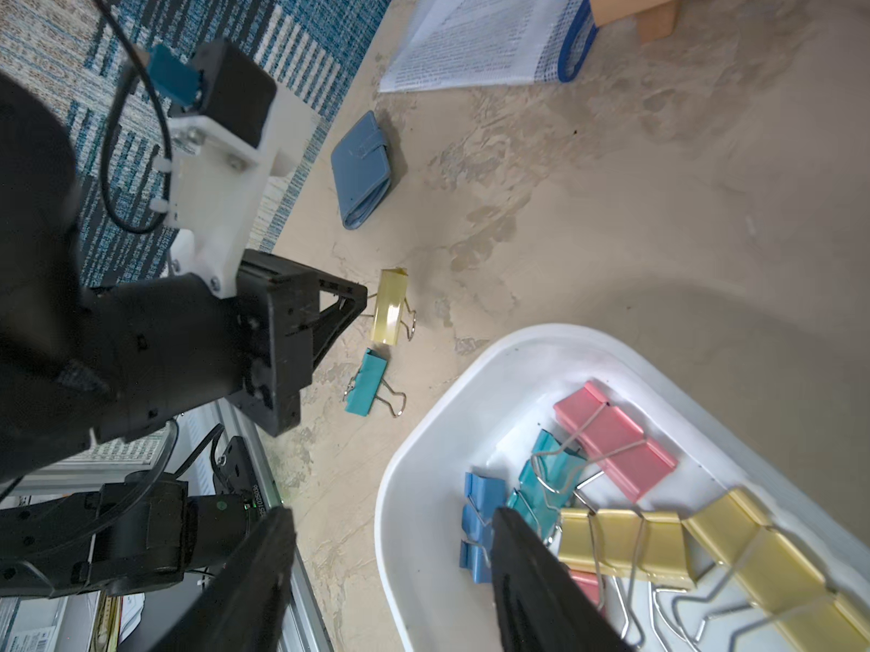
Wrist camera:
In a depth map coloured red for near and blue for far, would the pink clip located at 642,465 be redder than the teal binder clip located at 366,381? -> yes
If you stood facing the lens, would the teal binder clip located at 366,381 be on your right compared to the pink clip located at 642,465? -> yes
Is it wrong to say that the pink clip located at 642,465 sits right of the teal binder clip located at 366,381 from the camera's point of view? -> no
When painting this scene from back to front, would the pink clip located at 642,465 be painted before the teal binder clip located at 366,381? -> no
